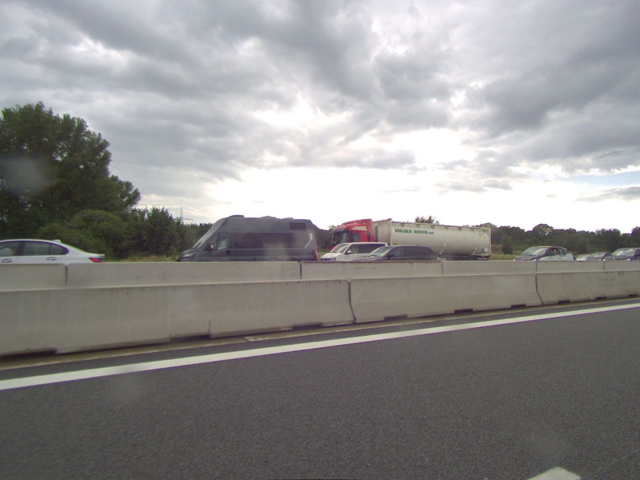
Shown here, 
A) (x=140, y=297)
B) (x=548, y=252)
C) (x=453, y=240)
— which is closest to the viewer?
(x=140, y=297)

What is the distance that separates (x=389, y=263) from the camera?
13798 mm

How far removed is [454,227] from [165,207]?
43.7m

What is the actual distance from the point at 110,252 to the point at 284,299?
7.37 metres

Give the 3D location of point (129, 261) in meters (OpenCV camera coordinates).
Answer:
(-4.69, 0.51, 9.66)

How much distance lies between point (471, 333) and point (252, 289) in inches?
160

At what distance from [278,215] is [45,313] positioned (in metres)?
14.1

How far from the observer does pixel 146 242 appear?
59.3 metres

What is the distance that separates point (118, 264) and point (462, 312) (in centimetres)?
825

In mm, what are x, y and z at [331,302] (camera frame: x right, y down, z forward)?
(217, 1124, 7385)

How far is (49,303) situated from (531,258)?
18.5m

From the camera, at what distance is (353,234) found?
2961 cm

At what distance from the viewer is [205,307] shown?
621 cm

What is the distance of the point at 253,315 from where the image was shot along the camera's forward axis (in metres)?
6.59

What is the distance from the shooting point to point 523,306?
9.88 m

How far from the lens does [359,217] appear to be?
3044 centimetres

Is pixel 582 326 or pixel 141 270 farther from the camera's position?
pixel 141 270

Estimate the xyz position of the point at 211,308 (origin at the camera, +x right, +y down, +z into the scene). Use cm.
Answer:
(-172, 105, 625)

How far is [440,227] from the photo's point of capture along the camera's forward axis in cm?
3429

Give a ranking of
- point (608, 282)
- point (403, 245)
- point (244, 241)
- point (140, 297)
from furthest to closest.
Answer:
point (403, 245) > point (244, 241) > point (608, 282) > point (140, 297)

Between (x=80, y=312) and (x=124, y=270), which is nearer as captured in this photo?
(x=80, y=312)

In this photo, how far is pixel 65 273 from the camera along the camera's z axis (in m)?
8.99

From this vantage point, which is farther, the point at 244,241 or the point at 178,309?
the point at 244,241
